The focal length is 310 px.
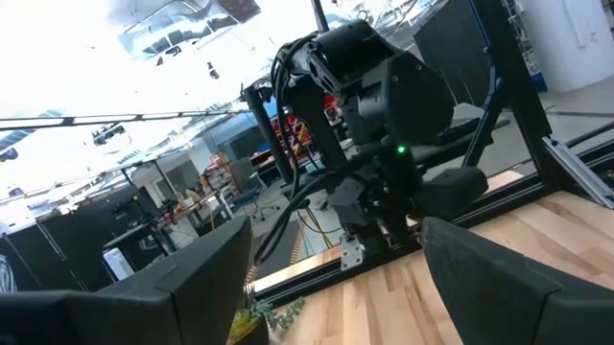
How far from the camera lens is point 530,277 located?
0.06m

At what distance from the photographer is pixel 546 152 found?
55.3cm

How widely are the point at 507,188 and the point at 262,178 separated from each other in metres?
4.76

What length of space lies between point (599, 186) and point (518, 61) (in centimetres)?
23.7

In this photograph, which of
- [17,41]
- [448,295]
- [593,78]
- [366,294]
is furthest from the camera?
[593,78]

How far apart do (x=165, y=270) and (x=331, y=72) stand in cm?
28.6

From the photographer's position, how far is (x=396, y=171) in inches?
13.44

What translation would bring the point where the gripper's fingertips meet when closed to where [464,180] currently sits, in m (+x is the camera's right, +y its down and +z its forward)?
(0.135, -0.014, 0.179)

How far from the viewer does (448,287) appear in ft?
0.29

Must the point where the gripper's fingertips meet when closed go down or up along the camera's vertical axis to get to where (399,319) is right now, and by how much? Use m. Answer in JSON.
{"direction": "down", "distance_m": 0.198}

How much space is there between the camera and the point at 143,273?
0.213ft

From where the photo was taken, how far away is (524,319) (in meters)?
0.06

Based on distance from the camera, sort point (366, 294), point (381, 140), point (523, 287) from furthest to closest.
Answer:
point (366, 294) → point (381, 140) → point (523, 287)

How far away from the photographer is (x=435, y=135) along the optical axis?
263 mm

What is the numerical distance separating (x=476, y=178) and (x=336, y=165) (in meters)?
0.32

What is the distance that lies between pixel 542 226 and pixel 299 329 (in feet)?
1.47

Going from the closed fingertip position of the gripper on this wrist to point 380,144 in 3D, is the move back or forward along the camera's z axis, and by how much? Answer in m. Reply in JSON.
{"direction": "forward", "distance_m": 0.224}

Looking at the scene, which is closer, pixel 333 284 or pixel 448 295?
pixel 448 295

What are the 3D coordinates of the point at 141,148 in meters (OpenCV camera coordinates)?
(-2.571, -0.420, 4.719)

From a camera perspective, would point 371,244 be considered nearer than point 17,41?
Yes

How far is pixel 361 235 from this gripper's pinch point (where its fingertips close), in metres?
0.55

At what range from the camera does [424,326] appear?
43.0cm

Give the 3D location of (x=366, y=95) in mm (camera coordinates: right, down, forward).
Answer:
(53, -75, 292)

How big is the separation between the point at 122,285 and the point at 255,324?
0.55m

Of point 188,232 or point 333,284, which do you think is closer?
point 333,284

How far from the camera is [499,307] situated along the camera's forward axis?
0.227ft

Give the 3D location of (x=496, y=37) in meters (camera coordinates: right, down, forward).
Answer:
(0.317, -0.234, 0.522)
